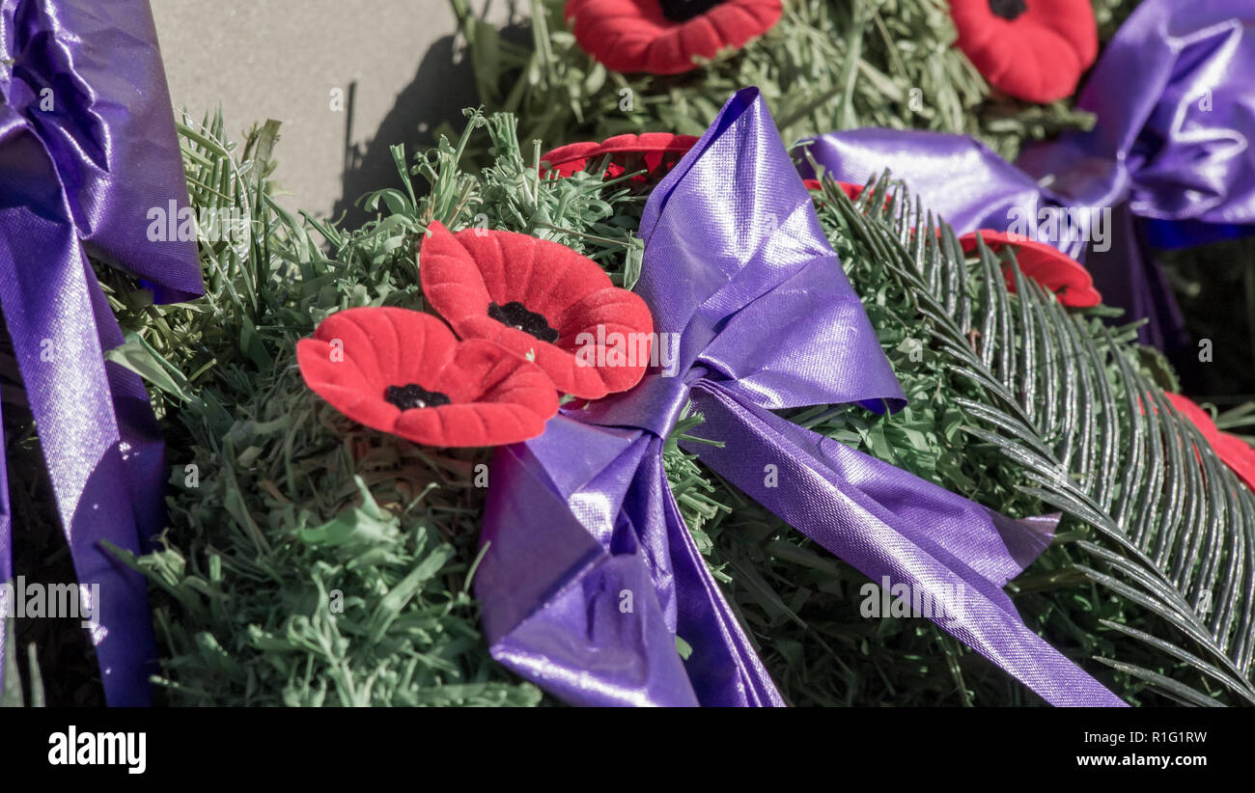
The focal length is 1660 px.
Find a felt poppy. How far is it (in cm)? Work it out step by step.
Pixel: (425, 380)
Edge pixels: (296, 345), (552, 413)
Size in pixels = √((552 − 296)² + (413 − 345)²) = 265 px
Actual size ≈ 4.3 cm
Distance from the camera = focal length × actual size ÷ size in pixels = 1660 × 4.3 ÷ 265 = 26.9 cm
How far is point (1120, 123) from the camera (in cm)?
45.2
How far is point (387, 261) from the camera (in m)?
0.30
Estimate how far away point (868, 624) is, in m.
0.32
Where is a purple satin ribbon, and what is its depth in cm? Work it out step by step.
Pixel: (737, 366)
Edge pixels: (691, 701), (757, 95)
Size in pixels = √((757 − 691)² + (701 − 95)²) = 610 px
Actual size ≈ 10.8 cm
Distance from the camera = focal length × actual size ÷ size in pixels = 1660 × 10.8 ÷ 610 = 29.4 cm
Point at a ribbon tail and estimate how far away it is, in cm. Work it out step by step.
Pixel: (900, 534)
Edge pixels: (697, 396), (1122, 704)
Size in pixels = √((1122 − 697)² + (704 − 396)²) = 525 px
Actual size ≈ 9.4 cm
Distance from the camera = focal length × actual size ÷ size in pixels = 1660 × 9.4 ÷ 525 = 29.7 cm
